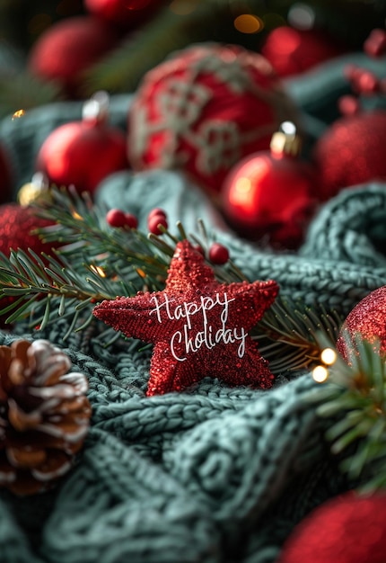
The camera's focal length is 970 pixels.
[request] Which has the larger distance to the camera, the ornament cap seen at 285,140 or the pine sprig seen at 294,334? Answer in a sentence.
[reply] Out of the ornament cap seen at 285,140 and the pine sprig seen at 294,334, the one further from the camera is the ornament cap.
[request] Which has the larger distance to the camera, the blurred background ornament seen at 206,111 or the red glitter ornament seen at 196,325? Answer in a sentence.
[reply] Out of the blurred background ornament seen at 206,111 and the red glitter ornament seen at 196,325, the one further from the camera is the blurred background ornament.
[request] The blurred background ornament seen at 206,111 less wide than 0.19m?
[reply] Yes
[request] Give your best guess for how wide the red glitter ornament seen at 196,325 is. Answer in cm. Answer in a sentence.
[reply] To grasp the red glitter ornament seen at 196,325, the gripper must open about 7.5cm.
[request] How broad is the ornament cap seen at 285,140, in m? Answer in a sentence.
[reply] A gripper closing on the ornament cap seen at 285,140 needs an opening of about 0.017m.
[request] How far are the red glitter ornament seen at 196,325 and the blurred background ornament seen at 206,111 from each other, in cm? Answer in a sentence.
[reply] The red glitter ornament seen at 196,325 and the blurred background ornament seen at 206,111 sit about 22.4cm from each other.
